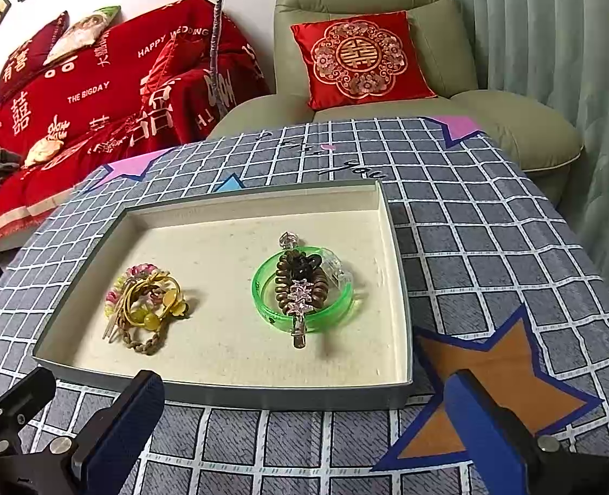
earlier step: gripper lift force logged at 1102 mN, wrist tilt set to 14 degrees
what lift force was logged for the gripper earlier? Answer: the logged lift force was 1102 mN.
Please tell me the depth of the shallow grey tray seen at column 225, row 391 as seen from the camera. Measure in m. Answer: The shallow grey tray seen at column 225, row 391 sits about 0.172 m away.
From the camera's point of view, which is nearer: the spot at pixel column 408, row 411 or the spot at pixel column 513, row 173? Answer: Pretty sure it's the spot at pixel column 408, row 411.
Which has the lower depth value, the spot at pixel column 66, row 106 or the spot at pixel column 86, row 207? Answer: Closer: the spot at pixel column 86, row 207
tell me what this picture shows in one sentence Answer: a shallow open box with two little piles of bracelets and hair accessories sits on a cloth-covered table in a living room.
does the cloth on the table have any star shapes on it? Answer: yes, it does
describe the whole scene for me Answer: two small piles of jewelry and hair accessories, one with a clear green bangle, lie in a shallow box with a pale inside, on a grey checked cloth. behind it are a green armchair with a red cushion and a seat draped in red fabric with wedding writing. dark gripper fingers poke in at the bottom corners.
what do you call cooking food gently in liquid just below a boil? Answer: simmering
